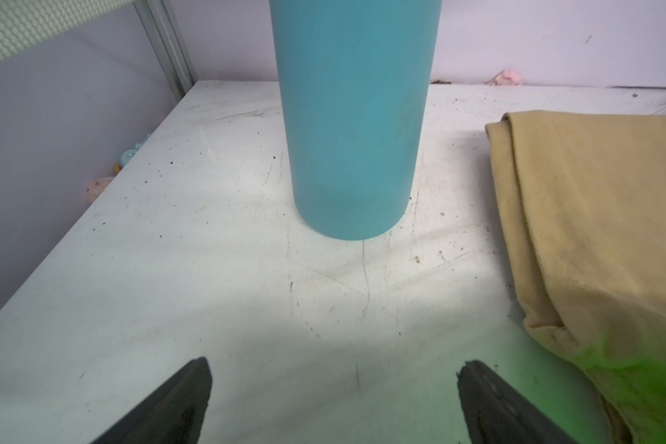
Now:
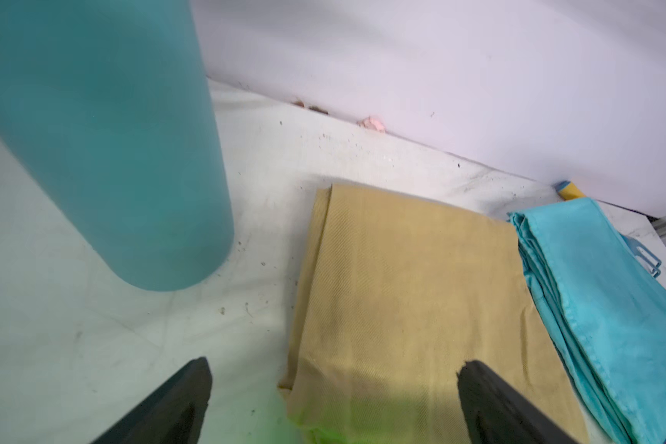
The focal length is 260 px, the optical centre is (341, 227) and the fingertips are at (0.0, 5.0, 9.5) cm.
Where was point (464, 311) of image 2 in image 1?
out of view
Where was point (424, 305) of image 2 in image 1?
out of view
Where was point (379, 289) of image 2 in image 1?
[620, 211]
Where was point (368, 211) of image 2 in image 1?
[562, 130]
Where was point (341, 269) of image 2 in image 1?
[558, 190]
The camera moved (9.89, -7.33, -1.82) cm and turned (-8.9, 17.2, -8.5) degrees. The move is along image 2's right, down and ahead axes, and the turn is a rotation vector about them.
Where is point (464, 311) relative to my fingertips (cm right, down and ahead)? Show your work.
Same point in image 1: out of view, so can't triangulate
Depth by eye ≈ 25.7 cm
Right of the camera ≈ 12.3 cm
Down from the camera ≈ 7.7 cm
From the fingertips = (right, down, depth) − fingertips = (12.3, 7.7, 25.7) − (0.0, 5.0, 9.5) = (12.3, 2.7, 16.2) cm
Between the fingers? no
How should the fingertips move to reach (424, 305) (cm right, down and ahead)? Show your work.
Same point in image 1: out of view, so can't triangulate
Depth by eye ≈ 24.5 cm
Right of the camera ≈ 7.9 cm
Down from the camera ≈ 6.9 cm
From the fingertips = (right, down, depth) − fingertips = (7.9, 6.9, 24.5) − (0.0, 5.0, 9.5) = (7.9, 1.9, 15.0) cm
Between the fingers? no
